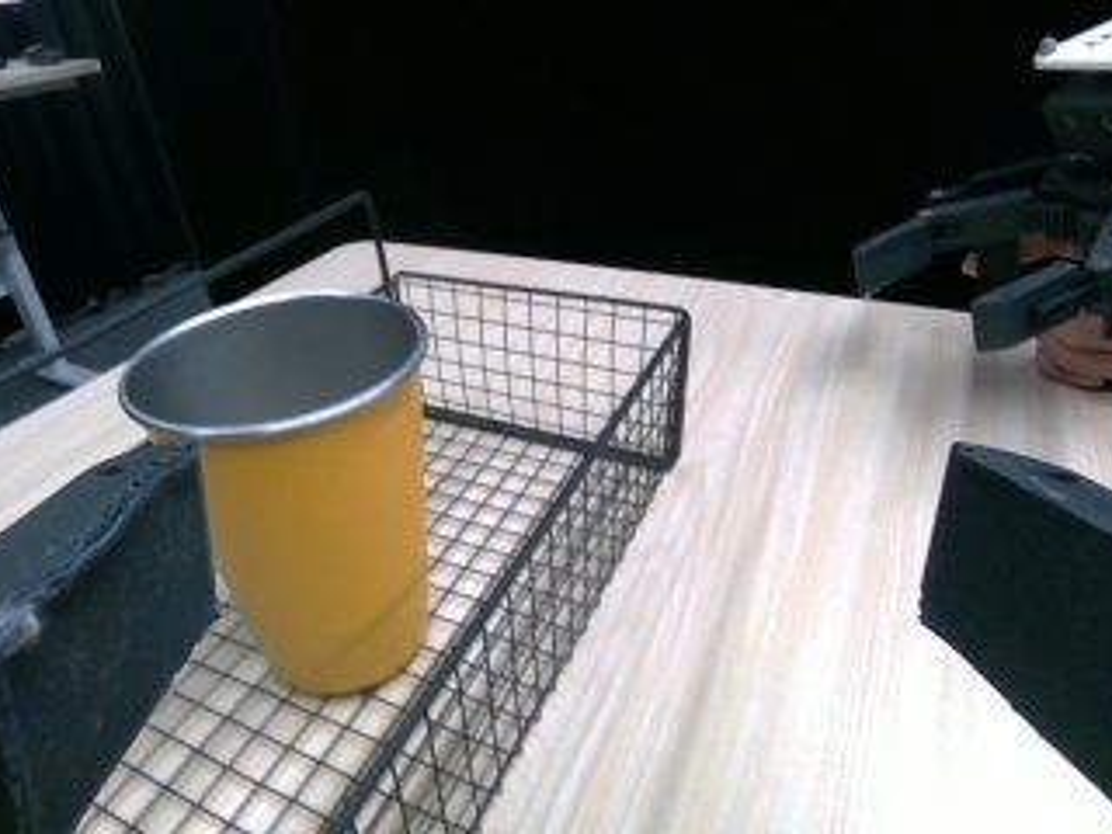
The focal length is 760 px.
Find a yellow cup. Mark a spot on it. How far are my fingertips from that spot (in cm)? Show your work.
Where the fingertips would meet: at (565, 467), depth ≈ 11.4 cm
Yellow cup: at (304, 498), depth ≈ 19.2 cm
Forward = object depth - fingertip depth = 19.2 - 11.4 = 7.8 cm
Right of the fingertips ≈ -6.0 cm
Down from the fingertips ≈ 1.3 cm
Distance = √(forward² + right² + down²) = √(7.8² + (-6.0)² + 1.3²) = 9.9 cm
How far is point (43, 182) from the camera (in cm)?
199.3
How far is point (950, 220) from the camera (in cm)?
36.3
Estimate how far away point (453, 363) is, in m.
0.450
